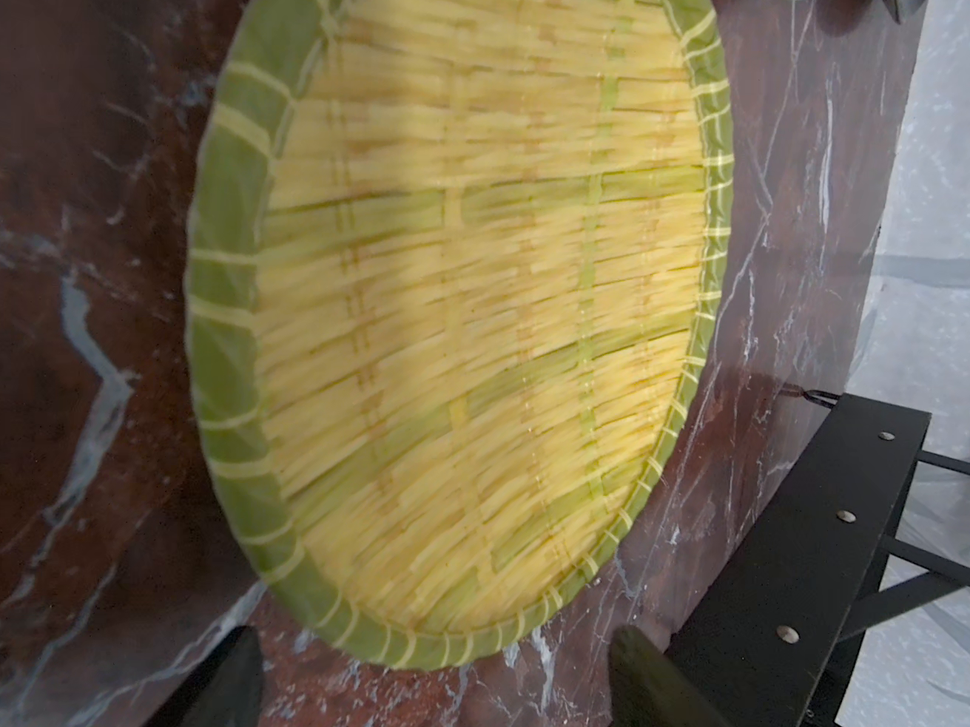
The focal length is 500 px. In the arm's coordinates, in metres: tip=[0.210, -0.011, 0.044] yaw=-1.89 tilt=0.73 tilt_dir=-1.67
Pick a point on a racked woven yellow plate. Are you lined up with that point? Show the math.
Racked woven yellow plate: pixel (454, 276)
Going straight down, the gripper lands at: (381, 596)
Error right in the picture ≈ 0.030 m
Error up in the picture ≈ 0.060 m
Picture right, in the arm's axes = (cos(yaw), sin(yaw)) = (cos(-1.89), sin(-1.89)) = (-0.314, -0.949)
Picture up, in the arm's axes = (-sin(yaw), cos(yaw)) = (0.949, -0.314)
Move = error right · picture right + error up · picture up = 0.030 · (-0.314, -0.949) + 0.060 · (0.949, -0.314) = (0.048, -0.047) m
Target = tip + move = (0.210, -0.011) + (0.048, -0.047) = (0.258, -0.058) m
Length of the move = √(0.048² + (-0.047)²) = 0.067 m
Lined up (within 0.02 m)? 0.067 ≥ 0.02, so no
